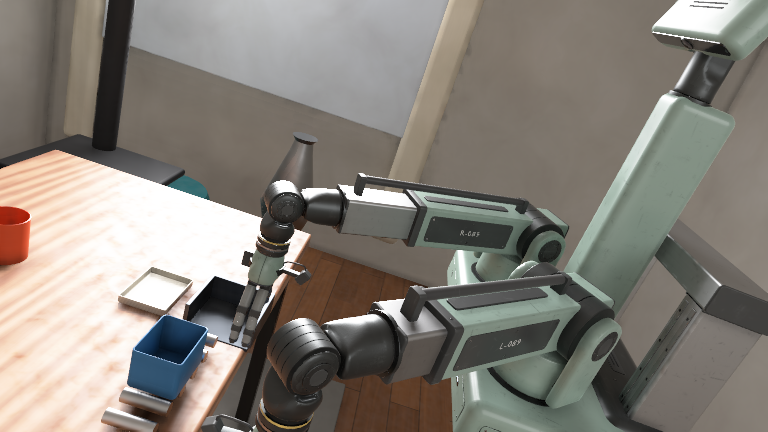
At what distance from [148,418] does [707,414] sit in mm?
2380

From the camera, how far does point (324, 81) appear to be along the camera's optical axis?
9.809 ft

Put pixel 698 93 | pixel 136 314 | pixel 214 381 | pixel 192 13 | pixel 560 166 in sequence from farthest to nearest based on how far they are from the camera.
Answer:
pixel 560 166, pixel 192 13, pixel 136 314, pixel 214 381, pixel 698 93

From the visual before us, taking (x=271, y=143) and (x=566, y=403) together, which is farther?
(x=271, y=143)

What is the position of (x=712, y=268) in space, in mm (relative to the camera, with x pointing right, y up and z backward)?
(512, -82, -834)

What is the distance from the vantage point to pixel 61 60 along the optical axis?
3.213 meters

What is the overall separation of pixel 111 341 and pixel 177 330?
161 mm

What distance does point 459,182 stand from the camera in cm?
324.1

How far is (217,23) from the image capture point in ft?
9.632

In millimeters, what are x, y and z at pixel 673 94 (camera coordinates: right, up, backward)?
(472, 198, -873)

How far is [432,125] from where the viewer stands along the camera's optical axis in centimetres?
299.8

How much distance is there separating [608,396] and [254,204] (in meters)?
2.812

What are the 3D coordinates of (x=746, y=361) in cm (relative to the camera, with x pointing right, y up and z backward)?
(151.7, -60.9, -223.9)

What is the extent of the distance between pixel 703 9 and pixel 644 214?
0.332 meters

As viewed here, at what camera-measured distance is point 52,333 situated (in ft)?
3.422

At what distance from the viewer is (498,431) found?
2.569 ft

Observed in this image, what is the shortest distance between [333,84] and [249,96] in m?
0.552

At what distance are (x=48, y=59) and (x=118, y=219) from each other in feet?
7.547

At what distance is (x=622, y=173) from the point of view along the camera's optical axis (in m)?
0.944

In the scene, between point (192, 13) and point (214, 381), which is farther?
point (192, 13)

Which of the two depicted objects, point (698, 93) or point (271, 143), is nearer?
point (698, 93)

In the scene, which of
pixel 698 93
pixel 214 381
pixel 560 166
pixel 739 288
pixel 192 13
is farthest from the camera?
pixel 560 166

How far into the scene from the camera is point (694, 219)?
2927mm
